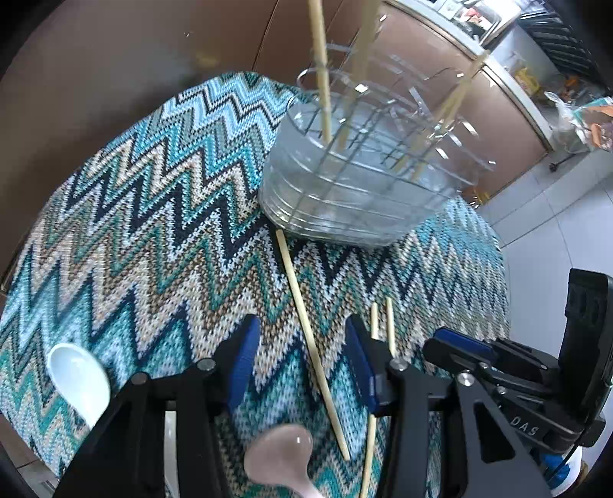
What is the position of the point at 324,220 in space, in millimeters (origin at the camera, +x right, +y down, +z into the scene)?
(15, -27, 171)

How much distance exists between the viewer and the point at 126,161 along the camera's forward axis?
0.16 meters

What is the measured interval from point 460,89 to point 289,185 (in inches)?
6.22

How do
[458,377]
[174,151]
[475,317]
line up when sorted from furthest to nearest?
[475,317] > [174,151] > [458,377]

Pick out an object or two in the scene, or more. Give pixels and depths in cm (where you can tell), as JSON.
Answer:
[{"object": "zigzag cloth", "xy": [153, 215], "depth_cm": 15.7}, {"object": "clear plastic utensil holder", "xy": [360, 184]}, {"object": "pink spoon", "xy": [284, 456], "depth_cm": 10.7}, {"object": "white spoon", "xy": [79, 379]}]

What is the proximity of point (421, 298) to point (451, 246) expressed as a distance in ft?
0.38

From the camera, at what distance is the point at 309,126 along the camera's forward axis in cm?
11.3

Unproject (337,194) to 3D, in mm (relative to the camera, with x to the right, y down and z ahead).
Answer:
(21, -40, 142)

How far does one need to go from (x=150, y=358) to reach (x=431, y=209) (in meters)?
0.23

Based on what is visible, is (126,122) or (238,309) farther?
(126,122)

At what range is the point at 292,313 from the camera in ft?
0.55

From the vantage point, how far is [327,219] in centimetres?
16.8

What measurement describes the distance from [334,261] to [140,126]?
252mm

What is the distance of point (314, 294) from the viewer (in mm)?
181

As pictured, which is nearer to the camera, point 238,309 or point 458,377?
point 458,377

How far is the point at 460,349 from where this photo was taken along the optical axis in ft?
0.41

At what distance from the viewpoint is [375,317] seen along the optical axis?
187mm

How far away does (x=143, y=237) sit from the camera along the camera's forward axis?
0.486 ft
